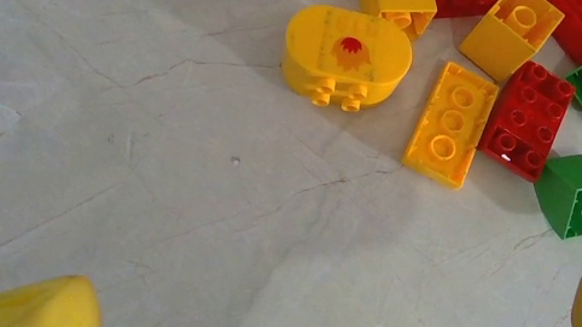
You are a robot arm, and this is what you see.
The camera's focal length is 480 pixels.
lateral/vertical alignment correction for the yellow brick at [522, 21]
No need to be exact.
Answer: 4 inches right, 0 inches up
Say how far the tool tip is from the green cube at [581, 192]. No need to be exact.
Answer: 7 inches
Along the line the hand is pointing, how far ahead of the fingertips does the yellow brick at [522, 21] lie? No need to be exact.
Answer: 7 inches
